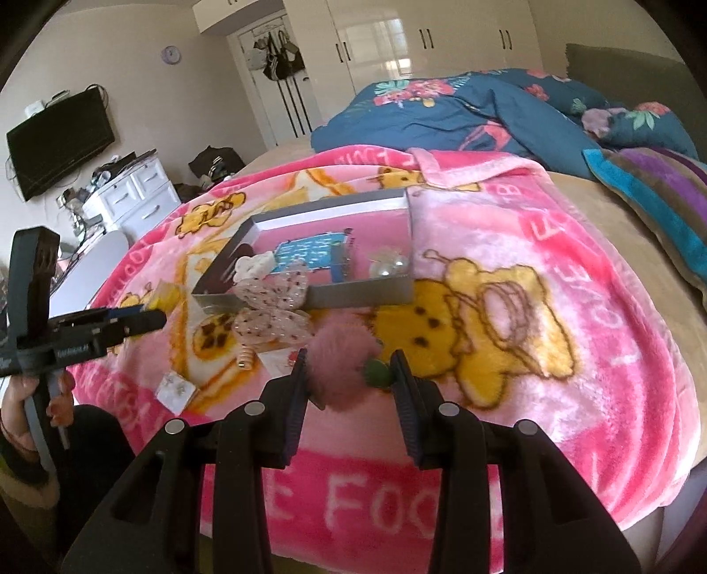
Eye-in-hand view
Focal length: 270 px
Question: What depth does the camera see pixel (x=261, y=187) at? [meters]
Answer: 0.698

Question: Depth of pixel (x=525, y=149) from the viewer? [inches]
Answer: 19.0

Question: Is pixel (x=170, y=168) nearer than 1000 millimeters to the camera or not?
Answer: No

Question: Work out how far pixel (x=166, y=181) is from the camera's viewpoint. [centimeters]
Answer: 136.4

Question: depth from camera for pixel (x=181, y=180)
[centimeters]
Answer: 186.0

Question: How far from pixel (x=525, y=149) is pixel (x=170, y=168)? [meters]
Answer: 2.377

